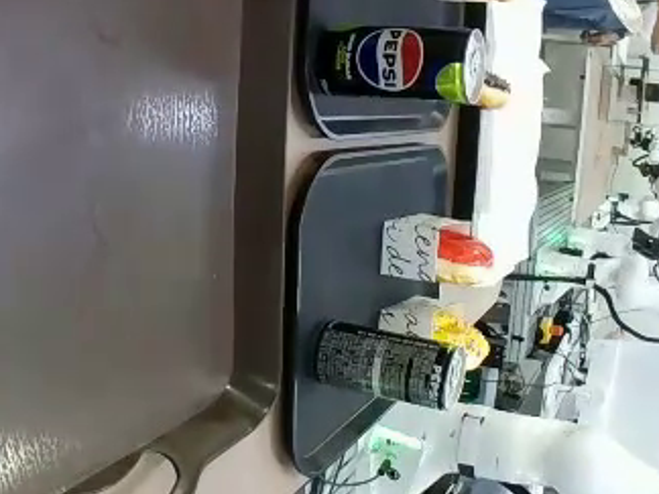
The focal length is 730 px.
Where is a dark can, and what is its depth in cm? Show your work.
Pixel: (389, 62)
Opposite edges: (316, 62), (485, 66)
Apparent span = sqrt((485 - 316)^2 + (66 - 62)^2) = 169 px
Real span: about 11.9 cm
Distance from the camera = focal length * real span / apparent span = 730 * 11.9 / 169 = 51.4 cm
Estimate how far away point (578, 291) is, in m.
2.772
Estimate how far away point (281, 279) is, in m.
0.465
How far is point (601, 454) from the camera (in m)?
1.057
